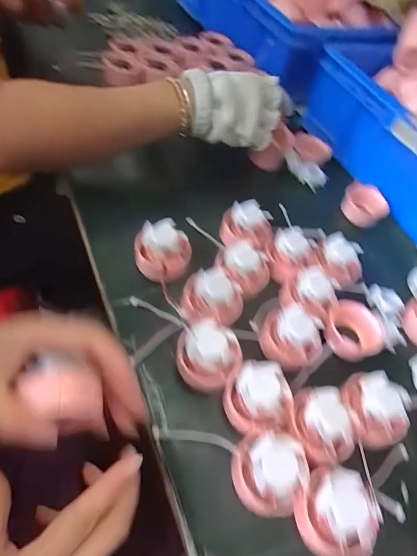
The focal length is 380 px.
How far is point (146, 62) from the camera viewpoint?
1.907 ft

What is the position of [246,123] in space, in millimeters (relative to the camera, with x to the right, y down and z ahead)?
(44, -178, 436)

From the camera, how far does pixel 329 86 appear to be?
56.0 cm

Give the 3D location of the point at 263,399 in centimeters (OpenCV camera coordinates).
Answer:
(4.3, 9.6, 29.8)

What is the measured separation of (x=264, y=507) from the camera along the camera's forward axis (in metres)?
0.272

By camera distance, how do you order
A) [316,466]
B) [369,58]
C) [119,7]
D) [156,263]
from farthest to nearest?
[119,7] → [369,58] → [156,263] → [316,466]

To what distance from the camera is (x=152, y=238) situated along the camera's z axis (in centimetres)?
37.2

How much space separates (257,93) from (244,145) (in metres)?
0.057

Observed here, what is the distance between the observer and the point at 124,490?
0.229 metres

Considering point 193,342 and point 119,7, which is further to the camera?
point 119,7

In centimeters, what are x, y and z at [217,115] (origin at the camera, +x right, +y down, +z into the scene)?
(1.0, -18.6, 43.1)

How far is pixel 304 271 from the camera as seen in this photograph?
391 millimetres

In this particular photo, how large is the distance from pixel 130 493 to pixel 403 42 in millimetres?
650

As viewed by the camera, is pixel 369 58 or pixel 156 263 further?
pixel 369 58

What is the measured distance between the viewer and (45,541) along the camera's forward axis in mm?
216

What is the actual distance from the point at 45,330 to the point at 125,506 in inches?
4.73

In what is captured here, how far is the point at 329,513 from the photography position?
261 millimetres

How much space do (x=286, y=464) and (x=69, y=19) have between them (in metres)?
0.663

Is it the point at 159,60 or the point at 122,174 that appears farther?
the point at 159,60

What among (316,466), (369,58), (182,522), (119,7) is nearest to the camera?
(182,522)

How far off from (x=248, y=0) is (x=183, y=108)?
38.3 cm

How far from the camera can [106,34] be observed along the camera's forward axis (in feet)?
2.148

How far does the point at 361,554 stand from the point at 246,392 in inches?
5.23
